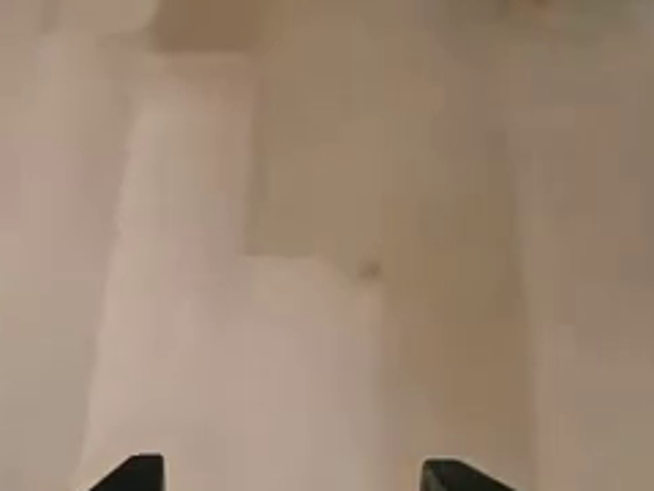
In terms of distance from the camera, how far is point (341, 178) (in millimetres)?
330

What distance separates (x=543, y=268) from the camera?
1.006 ft

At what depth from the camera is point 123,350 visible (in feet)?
0.96

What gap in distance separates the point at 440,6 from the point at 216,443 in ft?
0.67

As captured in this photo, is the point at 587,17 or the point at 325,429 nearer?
the point at 325,429

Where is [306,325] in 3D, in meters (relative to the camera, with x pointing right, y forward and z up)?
(-0.008, 0.295, -0.027)

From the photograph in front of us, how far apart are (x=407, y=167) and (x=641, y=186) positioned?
7.9cm

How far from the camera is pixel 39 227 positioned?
32.0 cm

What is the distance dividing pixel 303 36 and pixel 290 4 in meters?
0.02

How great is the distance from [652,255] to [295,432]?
0.13 m

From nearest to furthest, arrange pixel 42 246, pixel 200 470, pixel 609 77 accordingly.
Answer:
pixel 200 470
pixel 42 246
pixel 609 77

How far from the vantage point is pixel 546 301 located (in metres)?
0.30

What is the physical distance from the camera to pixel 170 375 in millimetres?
286

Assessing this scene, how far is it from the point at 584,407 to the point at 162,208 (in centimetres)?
15.9

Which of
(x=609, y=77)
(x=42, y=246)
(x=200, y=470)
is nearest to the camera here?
(x=200, y=470)

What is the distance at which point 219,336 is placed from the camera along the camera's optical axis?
294 millimetres

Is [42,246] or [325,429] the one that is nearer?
[325,429]

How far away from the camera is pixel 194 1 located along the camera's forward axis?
1.261 feet

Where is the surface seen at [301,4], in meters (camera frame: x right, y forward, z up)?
(-0.013, 0.381, 0.099)

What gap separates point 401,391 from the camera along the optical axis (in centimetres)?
28.2

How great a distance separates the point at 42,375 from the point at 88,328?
0.074ft

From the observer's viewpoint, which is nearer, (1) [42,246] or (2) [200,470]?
(2) [200,470]

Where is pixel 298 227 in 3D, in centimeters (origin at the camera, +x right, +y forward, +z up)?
(-1.1, 31.8, 0.6)
